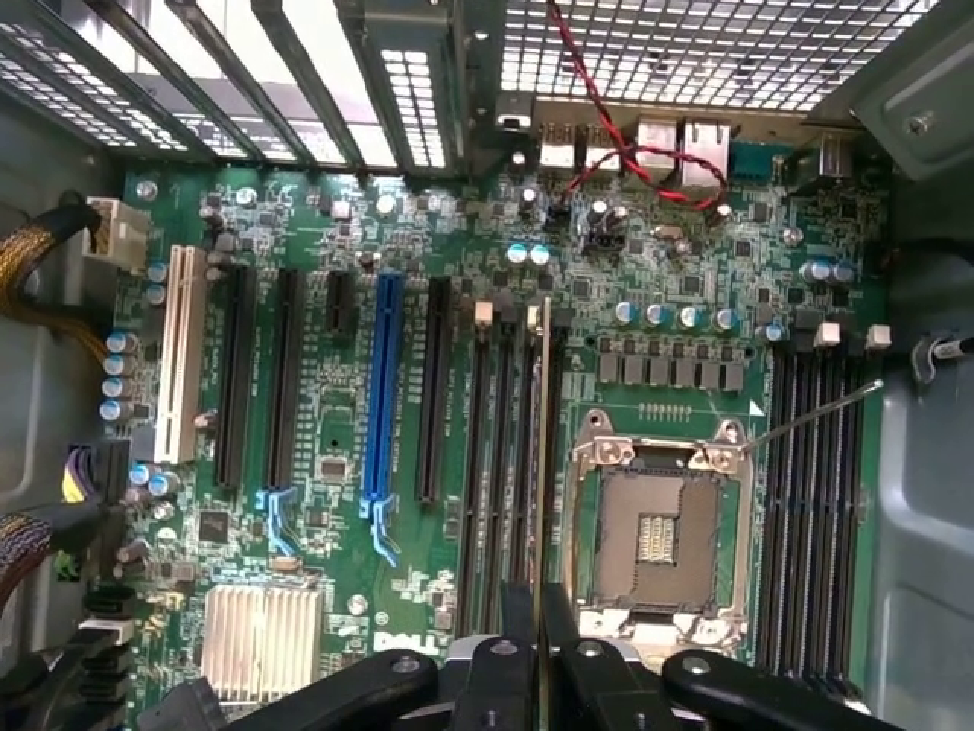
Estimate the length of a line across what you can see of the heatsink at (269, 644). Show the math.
True span ≈ 4.5 cm
Edges: (205, 641), (319, 648)
Apparent span = √((319 - 205)² + (648 - 641)²) = 114 px
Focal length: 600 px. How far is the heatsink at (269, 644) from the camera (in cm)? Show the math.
Depth = focal length × true span / apparent span = 600 × 4.5 / 114 = 23.7 cm
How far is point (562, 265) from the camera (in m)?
0.251
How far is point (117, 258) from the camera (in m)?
0.231
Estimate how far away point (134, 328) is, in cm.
24.8
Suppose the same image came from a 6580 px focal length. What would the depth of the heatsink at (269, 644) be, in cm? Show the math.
Depth = focal length × true span / apparent span = 6580 × 4.5 / 114 = 259.7 cm
